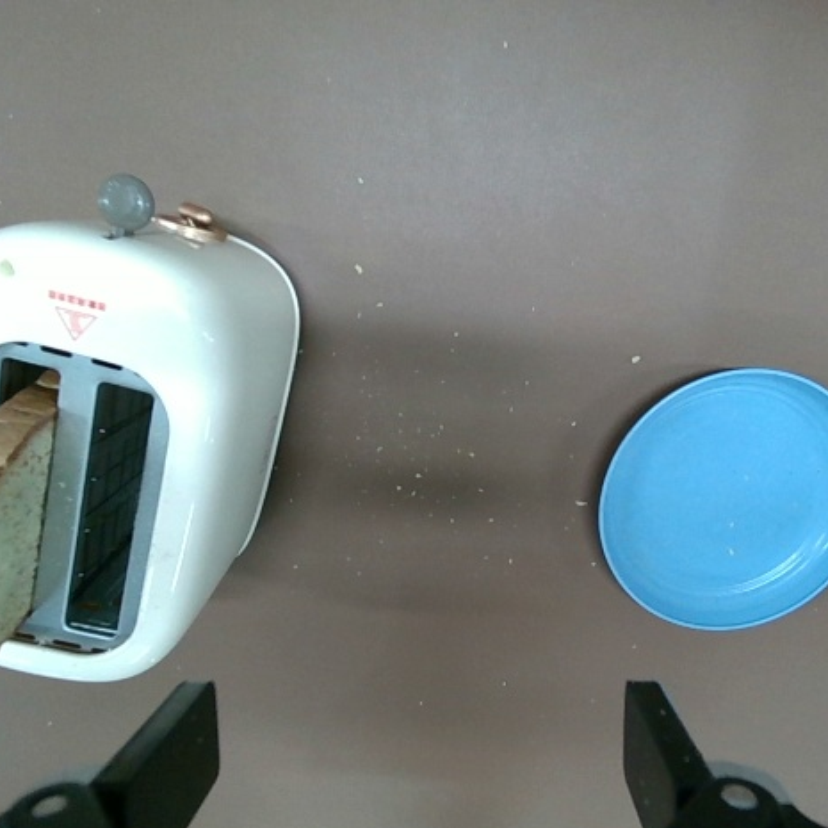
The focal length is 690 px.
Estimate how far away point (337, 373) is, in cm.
47.0
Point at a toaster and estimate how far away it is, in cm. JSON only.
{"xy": [162, 319], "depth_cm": 29.6}
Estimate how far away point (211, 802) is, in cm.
56.7
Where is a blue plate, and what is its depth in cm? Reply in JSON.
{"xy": [736, 503], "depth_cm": 50.5}
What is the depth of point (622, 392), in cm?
48.4
